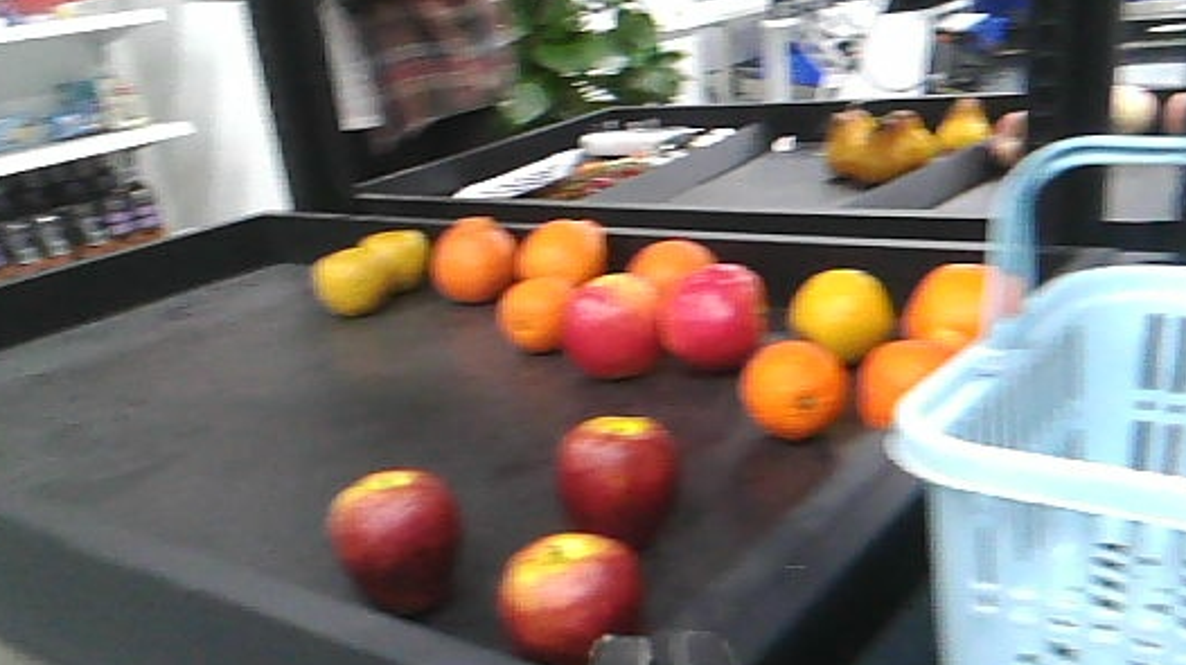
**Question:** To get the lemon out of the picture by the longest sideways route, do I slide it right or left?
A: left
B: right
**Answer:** B: right

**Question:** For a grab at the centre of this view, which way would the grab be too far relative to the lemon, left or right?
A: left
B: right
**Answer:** B: right

